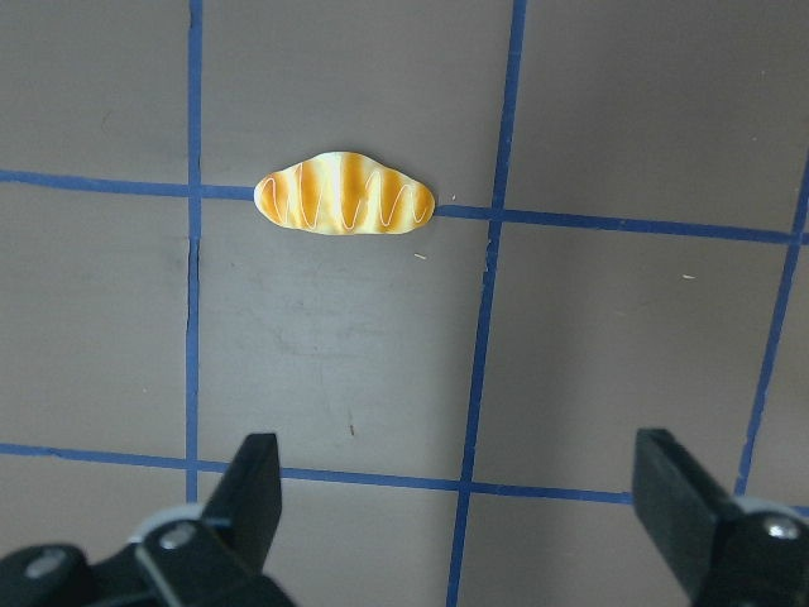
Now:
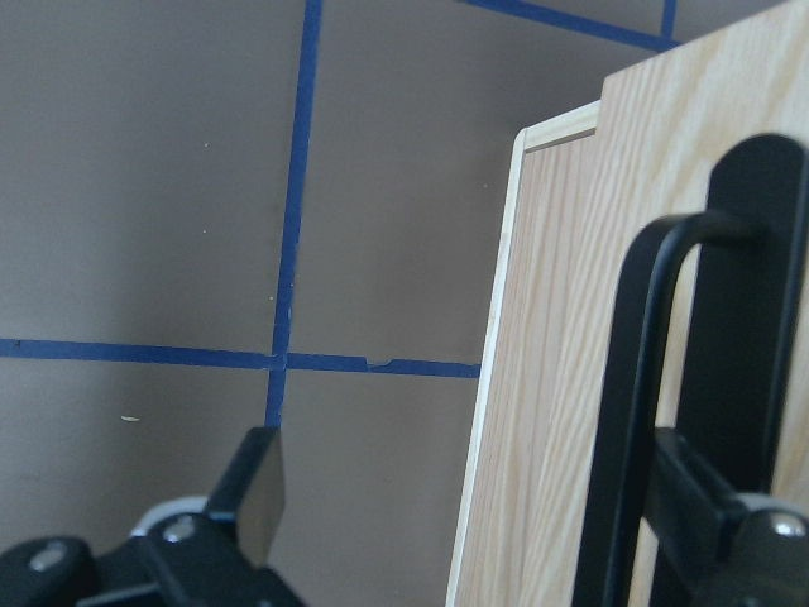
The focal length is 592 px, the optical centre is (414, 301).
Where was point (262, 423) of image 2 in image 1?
[778, 285]
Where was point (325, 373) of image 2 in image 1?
out of view
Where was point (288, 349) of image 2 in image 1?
[804, 230]
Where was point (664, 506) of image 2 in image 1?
on the gripper
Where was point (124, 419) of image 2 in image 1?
[684, 277]
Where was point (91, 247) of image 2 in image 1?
[676, 153]
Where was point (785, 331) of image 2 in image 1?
out of view
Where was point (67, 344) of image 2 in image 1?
[654, 222]
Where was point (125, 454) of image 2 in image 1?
[682, 302]
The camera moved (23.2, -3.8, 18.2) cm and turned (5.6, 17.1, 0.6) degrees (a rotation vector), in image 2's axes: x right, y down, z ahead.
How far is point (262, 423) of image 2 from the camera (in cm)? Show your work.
Same point in image 1: (778, 285)
Lens distortion: small
Without the rotation = (778, 285) rotated by (-5.6, -17.1, -0.6) degrees = (567, 339)
Shift in x = 567 - 262 = 305 px
Pixels from centre = 567 - 414 = 153 px
Depth = (focal length * move right - pixels from centre * move ahead) / shift = (592 * 23.2 - 153 * 18.2) / 305 = (13734.4 - 2784.6) / 305 = 10949.8 / 305 = 35.9 cm
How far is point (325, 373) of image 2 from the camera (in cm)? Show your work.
Same point in image 1: out of view, so can't triangulate
Depth: about 36.4 cm
